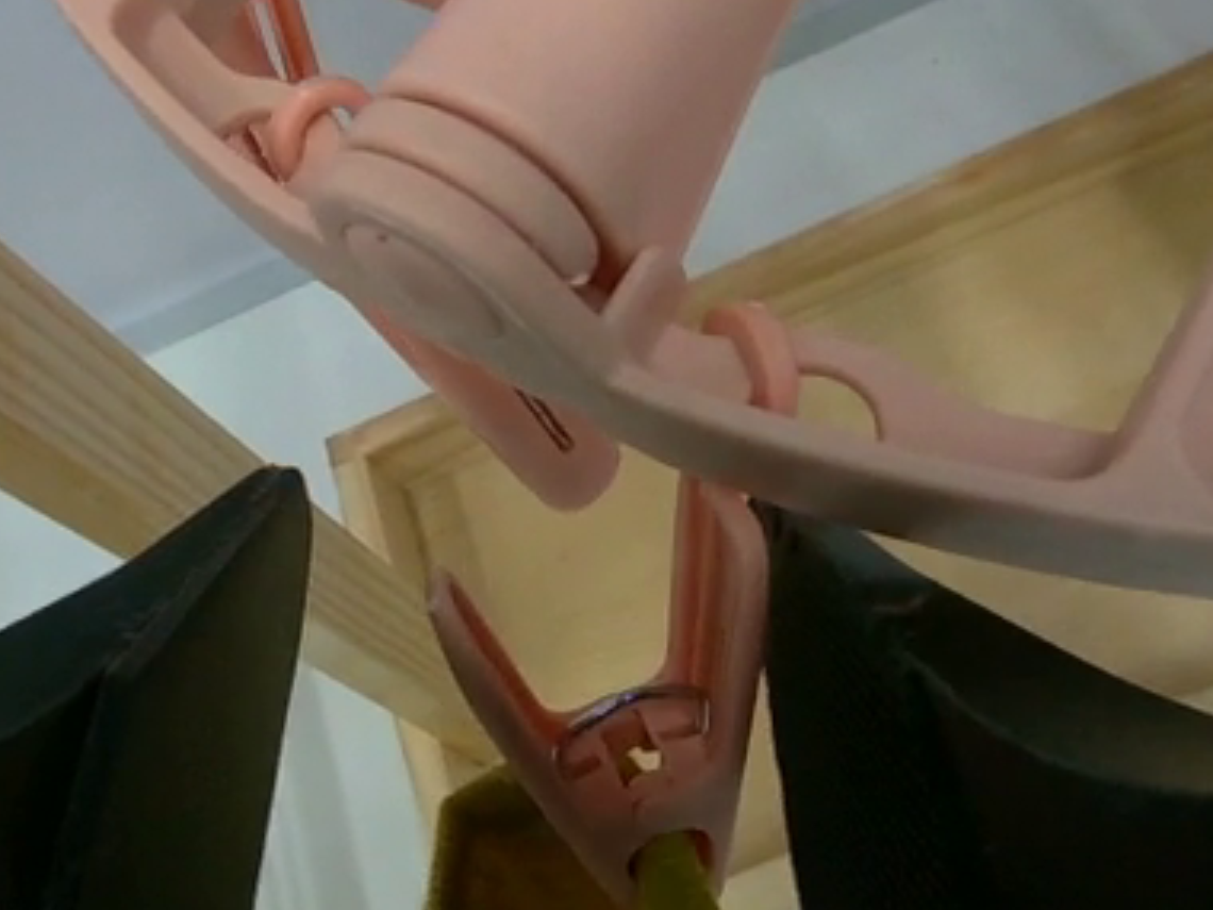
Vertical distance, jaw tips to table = 36.8 cm
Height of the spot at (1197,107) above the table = 3.8 cm
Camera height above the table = 50.2 cm
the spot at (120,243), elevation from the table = 5.2 cm
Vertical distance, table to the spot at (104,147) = 11.2 cm
